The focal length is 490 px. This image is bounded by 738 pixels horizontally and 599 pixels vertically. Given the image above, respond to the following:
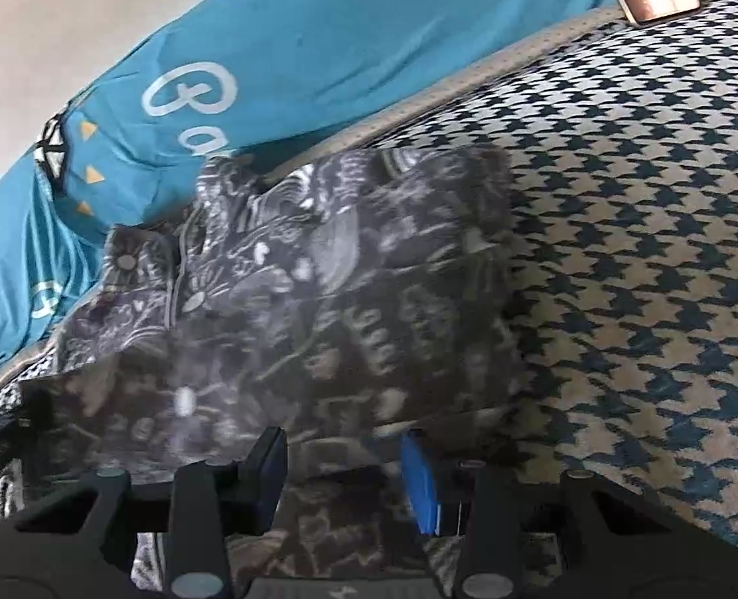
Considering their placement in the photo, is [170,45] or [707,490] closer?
[707,490]

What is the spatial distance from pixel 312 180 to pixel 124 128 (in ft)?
0.65

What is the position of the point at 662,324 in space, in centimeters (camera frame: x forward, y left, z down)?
(17.8, -12.0, 0.9)

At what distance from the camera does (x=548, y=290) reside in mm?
212

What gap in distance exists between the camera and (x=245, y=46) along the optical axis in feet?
1.15

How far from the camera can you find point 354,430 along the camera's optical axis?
17.2 centimetres

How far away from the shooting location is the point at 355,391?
0.575 feet

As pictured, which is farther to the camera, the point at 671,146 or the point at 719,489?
the point at 671,146

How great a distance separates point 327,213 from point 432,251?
0.12m

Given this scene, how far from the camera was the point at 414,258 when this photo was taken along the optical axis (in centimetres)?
19.3

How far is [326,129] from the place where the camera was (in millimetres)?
382

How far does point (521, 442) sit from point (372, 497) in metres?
0.06

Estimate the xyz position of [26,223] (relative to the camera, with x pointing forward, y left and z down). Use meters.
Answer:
(0.416, 0.348, -0.082)

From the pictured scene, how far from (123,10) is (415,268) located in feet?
1.35

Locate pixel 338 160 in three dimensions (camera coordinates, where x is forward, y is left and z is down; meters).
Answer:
(0.299, 0.018, -0.086)

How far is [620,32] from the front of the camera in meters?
0.30

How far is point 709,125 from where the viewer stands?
0.699 ft

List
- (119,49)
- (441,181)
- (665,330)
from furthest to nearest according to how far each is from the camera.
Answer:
(119,49) → (441,181) → (665,330)

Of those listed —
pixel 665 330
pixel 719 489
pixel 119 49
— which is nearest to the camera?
pixel 719 489

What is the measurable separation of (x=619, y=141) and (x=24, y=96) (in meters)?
0.55

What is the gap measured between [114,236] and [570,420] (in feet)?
1.23

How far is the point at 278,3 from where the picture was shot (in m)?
0.34

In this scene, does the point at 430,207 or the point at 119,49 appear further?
the point at 119,49
